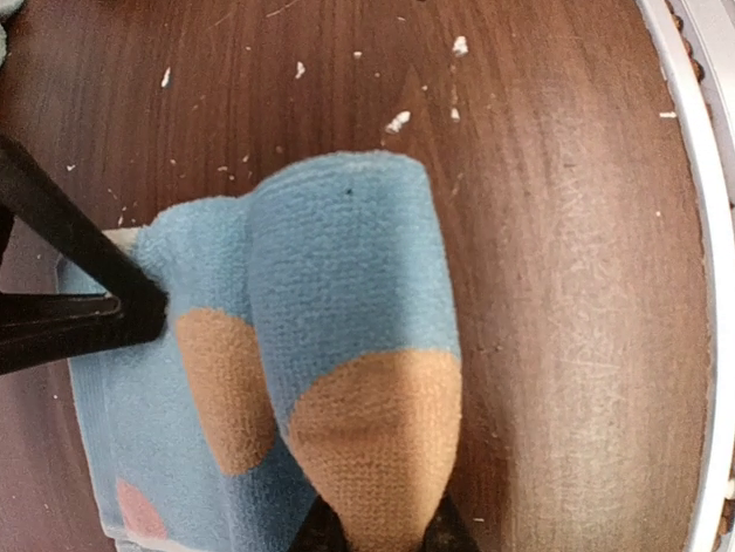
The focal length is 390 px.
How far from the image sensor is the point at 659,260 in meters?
0.090

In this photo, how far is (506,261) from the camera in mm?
102

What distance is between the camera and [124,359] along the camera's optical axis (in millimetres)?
115

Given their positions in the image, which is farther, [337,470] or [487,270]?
[487,270]

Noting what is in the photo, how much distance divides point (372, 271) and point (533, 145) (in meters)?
0.065

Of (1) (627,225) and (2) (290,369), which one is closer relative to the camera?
(2) (290,369)

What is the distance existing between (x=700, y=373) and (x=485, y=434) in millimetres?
69

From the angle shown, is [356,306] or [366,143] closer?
[356,306]

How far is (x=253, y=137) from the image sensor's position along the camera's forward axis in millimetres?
123

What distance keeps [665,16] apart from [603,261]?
95mm

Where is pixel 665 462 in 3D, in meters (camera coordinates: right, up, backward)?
(0.090, -0.056, -0.086)

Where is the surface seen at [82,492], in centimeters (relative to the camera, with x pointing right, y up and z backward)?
(-14.7, -10.8, -14.4)

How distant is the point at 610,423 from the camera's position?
3.61 inches

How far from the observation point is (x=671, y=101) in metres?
0.090

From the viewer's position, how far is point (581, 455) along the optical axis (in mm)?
93

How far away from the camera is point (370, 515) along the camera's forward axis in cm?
6.3

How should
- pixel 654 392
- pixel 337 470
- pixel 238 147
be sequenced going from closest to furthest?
pixel 337 470, pixel 654 392, pixel 238 147

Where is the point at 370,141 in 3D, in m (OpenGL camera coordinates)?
(0.001, 0.040, -0.113)

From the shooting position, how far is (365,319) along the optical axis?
0.071m

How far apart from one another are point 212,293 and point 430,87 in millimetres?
85

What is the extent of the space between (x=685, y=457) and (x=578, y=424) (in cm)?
4.1

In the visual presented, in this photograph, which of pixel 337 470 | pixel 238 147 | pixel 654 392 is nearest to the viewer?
pixel 337 470

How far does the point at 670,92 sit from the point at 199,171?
0.160 meters
